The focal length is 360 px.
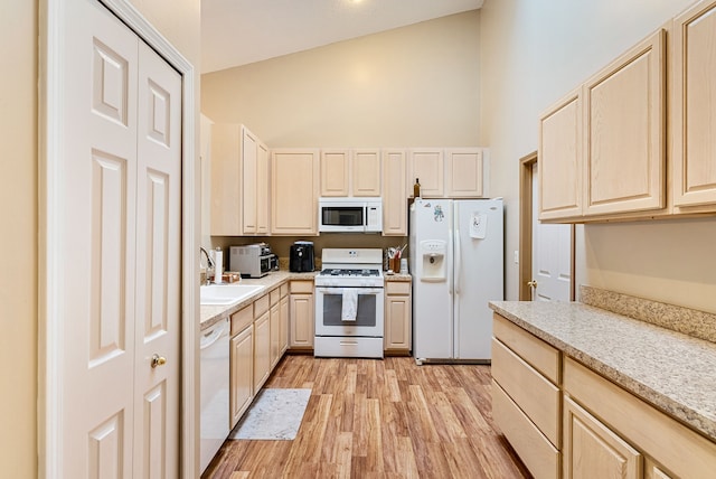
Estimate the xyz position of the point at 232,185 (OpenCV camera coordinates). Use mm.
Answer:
(-1172, -505, 3344)

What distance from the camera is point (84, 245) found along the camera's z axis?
3.17 feet

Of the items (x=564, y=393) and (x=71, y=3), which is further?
(x=564, y=393)

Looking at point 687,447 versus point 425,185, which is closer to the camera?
point 687,447

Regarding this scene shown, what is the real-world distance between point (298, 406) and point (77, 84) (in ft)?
8.00

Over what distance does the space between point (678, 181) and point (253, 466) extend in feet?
7.81

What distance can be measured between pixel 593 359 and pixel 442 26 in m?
4.32

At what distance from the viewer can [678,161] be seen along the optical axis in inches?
49.9

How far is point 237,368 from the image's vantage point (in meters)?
2.27

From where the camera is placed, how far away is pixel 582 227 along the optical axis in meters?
2.25

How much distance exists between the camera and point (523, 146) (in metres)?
3.13

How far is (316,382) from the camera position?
3.17 meters

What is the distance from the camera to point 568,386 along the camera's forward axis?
1.46 metres

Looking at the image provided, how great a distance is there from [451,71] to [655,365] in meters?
4.05

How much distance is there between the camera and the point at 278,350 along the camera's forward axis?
3.41 metres

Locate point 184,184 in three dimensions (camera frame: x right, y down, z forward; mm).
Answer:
(-713, -227, 1473)

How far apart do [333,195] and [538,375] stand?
2861 millimetres

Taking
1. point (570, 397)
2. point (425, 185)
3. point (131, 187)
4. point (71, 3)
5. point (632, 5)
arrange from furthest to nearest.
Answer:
point (425, 185) → point (632, 5) → point (570, 397) → point (131, 187) → point (71, 3)

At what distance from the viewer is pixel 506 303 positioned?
7.29 feet

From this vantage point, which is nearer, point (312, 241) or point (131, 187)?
point (131, 187)

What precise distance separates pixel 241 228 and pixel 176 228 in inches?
78.0

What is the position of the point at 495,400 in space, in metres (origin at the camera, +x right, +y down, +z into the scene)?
(0.87, 1.02, 2.28)

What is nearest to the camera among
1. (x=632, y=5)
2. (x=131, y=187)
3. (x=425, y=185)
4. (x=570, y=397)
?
(x=131, y=187)
